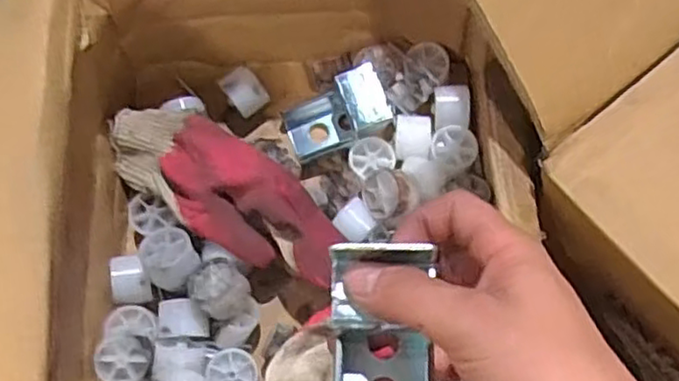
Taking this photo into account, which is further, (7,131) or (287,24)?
(287,24)

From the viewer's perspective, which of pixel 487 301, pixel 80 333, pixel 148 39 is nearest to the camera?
pixel 487 301

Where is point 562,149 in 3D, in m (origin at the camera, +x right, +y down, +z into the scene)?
(0.129, -0.024, 0.390)

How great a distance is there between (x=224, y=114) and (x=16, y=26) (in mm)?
169

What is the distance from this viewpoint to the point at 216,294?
1.453 feet

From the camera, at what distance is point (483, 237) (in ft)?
0.958

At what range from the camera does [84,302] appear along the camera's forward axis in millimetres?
439

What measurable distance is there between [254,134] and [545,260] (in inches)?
12.37

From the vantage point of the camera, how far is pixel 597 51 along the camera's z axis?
39.3 centimetres

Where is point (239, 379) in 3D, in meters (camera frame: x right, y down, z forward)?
(-0.067, 0.127, 0.452)

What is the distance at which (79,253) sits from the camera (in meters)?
0.434

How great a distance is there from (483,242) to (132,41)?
0.342 meters

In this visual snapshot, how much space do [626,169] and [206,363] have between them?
296 mm

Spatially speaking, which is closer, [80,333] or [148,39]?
[80,333]

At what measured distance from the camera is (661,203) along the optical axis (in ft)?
1.236

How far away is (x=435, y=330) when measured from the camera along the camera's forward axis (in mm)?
256

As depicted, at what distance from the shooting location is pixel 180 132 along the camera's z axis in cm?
47.9

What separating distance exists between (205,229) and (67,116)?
114mm

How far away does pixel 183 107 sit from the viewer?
51.2 centimetres

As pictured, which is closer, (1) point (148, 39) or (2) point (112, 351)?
(2) point (112, 351)

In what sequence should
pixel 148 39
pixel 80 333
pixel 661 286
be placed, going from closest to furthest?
pixel 661 286, pixel 80 333, pixel 148 39

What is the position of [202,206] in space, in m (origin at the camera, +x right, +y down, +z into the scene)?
(-0.092, 0.011, 0.453)

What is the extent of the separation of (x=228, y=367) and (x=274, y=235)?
0.312 ft
